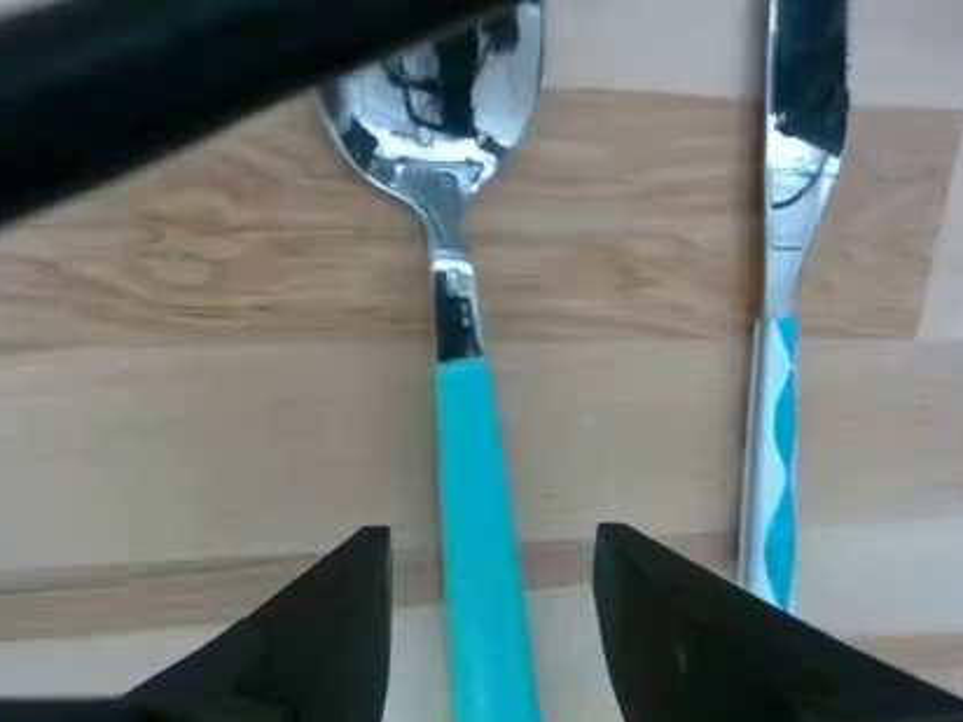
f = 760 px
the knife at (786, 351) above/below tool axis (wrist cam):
0.6 in up.
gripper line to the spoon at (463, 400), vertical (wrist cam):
0.3 in up.
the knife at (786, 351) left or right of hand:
Right.
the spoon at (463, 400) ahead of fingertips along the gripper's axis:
1.9 in.
